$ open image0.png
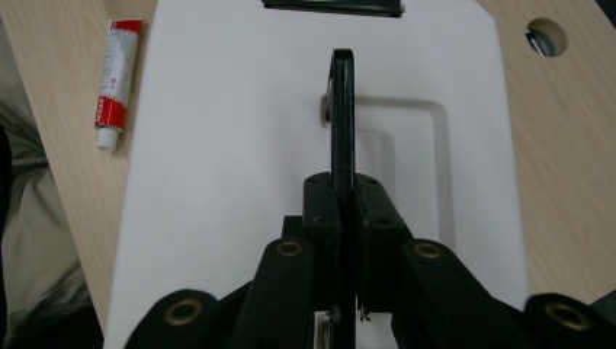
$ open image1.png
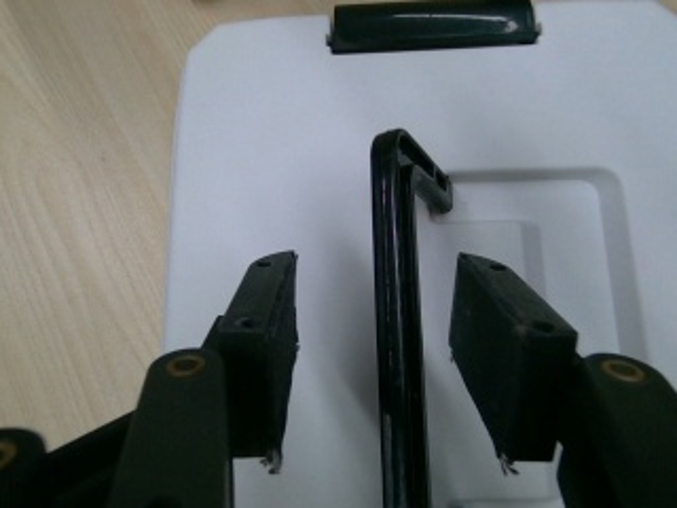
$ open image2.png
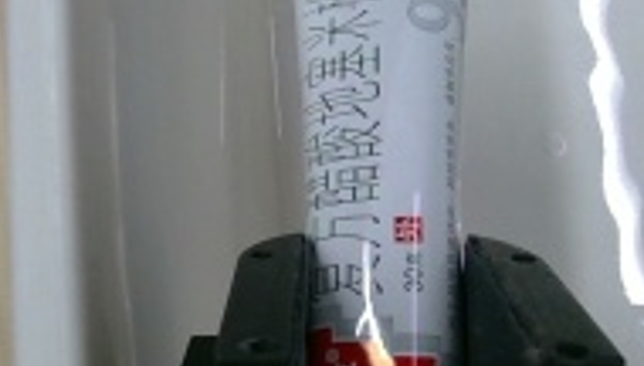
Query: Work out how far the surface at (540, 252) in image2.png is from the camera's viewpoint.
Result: The surface at (540, 252) in image2.png sits about 8 inches away.
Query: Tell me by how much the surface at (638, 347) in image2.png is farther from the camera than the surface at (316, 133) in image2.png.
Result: Around 4 inches, I think.
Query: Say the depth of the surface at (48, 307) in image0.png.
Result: Roughly 13 inches.
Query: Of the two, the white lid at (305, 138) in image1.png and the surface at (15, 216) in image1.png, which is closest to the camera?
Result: The white lid at (305, 138) in image1.png is closer.
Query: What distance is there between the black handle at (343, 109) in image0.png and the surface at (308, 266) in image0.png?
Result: About 2 inches.
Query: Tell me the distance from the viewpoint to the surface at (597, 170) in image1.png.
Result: It's about 6 inches away.
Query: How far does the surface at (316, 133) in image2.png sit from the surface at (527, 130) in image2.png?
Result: My estimate is 5 inches.
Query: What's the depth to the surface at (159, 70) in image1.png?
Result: The camera is 7 inches from the surface at (159, 70) in image1.png.
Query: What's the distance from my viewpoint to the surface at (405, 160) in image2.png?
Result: I'd say 3 inches.
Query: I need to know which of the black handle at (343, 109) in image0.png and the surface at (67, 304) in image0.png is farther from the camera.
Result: Looks like the surface at (67, 304) in image0.png.
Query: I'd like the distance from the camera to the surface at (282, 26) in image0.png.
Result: That's 6 inches.
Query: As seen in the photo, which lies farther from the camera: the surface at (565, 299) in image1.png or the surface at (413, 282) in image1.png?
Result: The surface at (565, 299) in image1.png is farther.
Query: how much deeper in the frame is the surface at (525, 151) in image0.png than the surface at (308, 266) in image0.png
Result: Depth difference is 10 inches.
